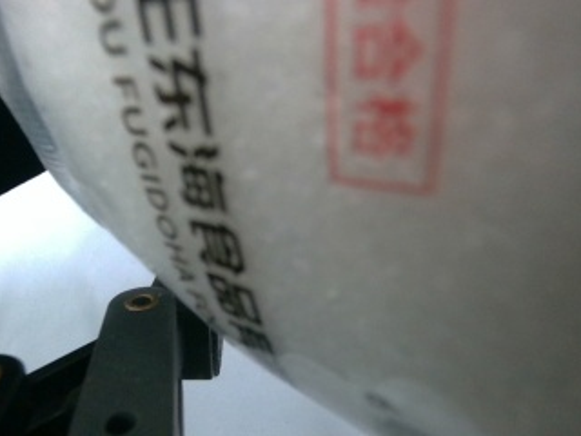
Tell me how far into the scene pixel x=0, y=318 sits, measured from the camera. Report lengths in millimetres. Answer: 214
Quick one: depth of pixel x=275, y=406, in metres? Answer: 0.159
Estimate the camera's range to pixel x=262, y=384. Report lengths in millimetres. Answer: 166
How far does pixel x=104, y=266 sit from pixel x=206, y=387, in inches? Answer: 4.1
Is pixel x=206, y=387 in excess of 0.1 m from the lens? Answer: yep
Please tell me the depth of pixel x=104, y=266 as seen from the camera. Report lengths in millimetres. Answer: 226
